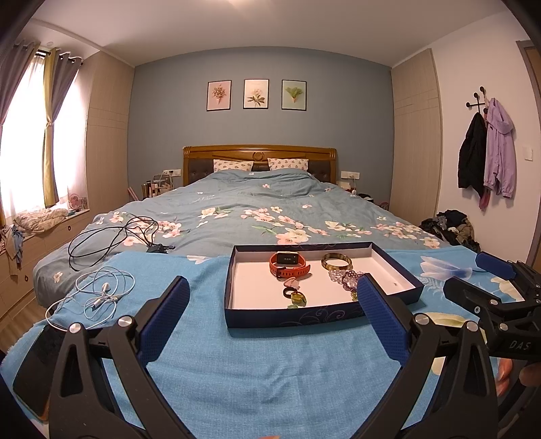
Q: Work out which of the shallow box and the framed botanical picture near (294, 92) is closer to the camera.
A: the shallow box
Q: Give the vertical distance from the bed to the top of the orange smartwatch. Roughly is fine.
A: 24 mm
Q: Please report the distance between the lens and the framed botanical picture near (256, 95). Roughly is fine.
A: 2146 mm
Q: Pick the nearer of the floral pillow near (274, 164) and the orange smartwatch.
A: the orange smartwatch
